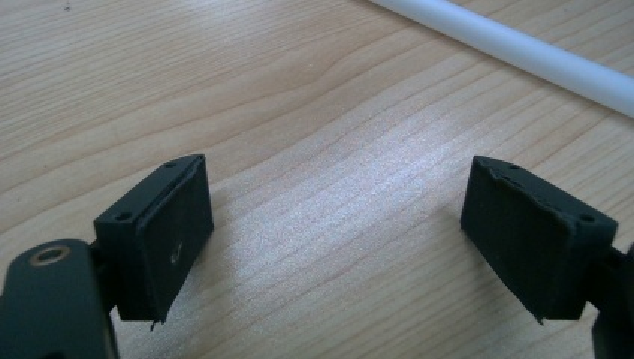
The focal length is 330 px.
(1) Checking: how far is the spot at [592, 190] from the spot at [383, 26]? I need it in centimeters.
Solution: About 10.1 cm
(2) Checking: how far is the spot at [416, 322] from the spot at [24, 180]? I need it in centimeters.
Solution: About 13.4 cm
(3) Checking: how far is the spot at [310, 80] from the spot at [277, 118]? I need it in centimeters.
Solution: About 2.2 cm
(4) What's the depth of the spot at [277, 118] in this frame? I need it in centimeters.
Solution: About 12.0 cm
